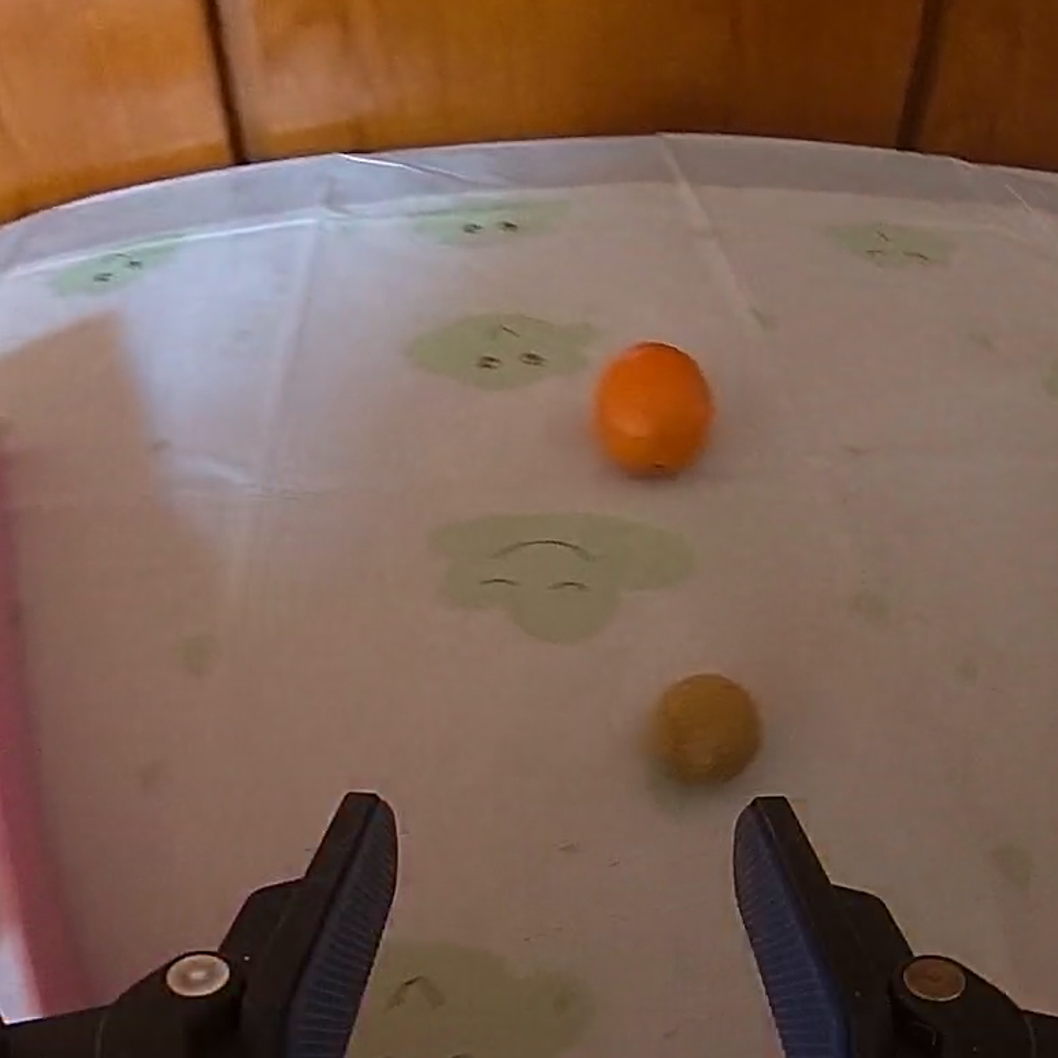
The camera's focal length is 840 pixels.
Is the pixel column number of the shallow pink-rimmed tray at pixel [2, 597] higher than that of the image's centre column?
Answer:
no
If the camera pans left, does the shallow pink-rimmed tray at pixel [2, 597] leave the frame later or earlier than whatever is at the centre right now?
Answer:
later
